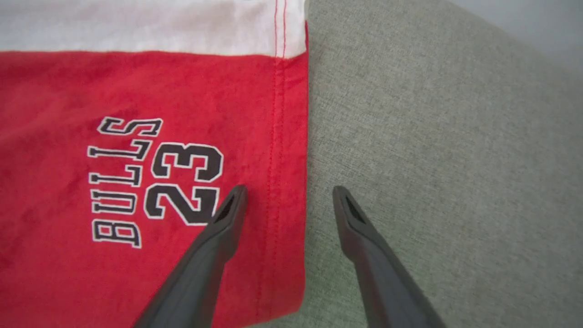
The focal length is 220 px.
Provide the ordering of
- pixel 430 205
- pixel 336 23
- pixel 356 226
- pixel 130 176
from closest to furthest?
pixel 356 226 < pixel 130 176 < pixel 430 205 < pixel 336 23

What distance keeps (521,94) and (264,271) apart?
217mm

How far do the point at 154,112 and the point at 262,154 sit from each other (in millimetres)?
59

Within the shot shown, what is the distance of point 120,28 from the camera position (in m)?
0.120

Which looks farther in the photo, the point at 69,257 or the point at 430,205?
the point at 430,205

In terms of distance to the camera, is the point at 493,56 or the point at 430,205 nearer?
the point at 430,205

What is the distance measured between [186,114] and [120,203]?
5.2cm

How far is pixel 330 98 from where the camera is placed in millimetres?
136

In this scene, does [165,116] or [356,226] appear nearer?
[356,226]

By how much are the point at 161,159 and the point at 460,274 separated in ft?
0.555

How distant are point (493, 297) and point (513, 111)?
12.5 centimetres

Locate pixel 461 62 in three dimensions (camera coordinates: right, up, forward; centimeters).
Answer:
(12.4, 7.2, 15.8)

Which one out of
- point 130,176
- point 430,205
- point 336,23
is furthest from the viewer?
point 336,23

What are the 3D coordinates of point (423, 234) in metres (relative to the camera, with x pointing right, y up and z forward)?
(0.074, -0.040, 0.123)

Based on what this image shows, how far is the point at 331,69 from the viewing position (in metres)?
0.141

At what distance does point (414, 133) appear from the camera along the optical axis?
0.450 feet

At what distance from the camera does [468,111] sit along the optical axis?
14.7 centimetres

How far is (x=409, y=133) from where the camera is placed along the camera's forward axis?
0.137 meters

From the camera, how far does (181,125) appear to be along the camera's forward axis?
0.371 feet

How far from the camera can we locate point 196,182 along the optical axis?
10.7 centimetres

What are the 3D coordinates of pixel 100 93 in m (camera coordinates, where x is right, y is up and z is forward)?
(-0.098, 0.036, 0.114)

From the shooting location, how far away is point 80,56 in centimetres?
11.7
